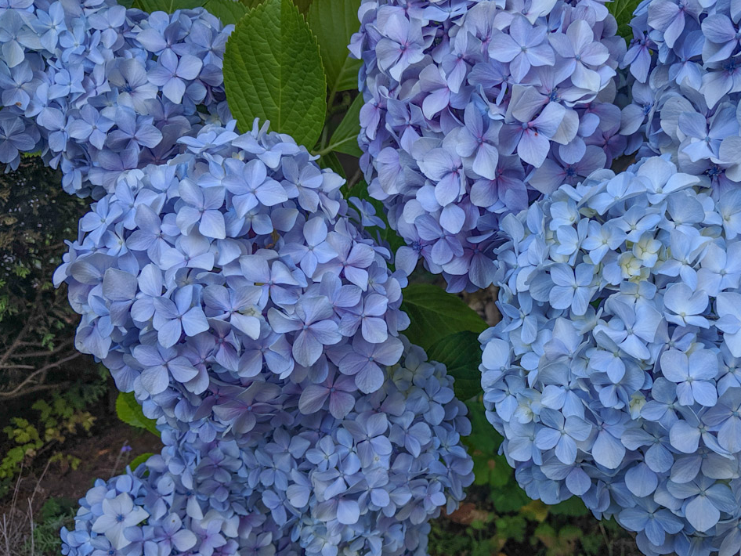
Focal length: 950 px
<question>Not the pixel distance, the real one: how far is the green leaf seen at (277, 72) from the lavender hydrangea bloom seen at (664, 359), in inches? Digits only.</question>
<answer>11.1</answer>
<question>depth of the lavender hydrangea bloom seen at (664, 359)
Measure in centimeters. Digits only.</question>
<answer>41.0</answer>
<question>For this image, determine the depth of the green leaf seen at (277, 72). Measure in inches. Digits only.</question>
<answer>21.3</answer>
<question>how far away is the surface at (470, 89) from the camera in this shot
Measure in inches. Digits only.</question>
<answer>18.1</answer>
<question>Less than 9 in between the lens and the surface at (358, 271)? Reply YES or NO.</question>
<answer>NO.</answer>
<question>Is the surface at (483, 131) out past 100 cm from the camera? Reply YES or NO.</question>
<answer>NO.</answer>
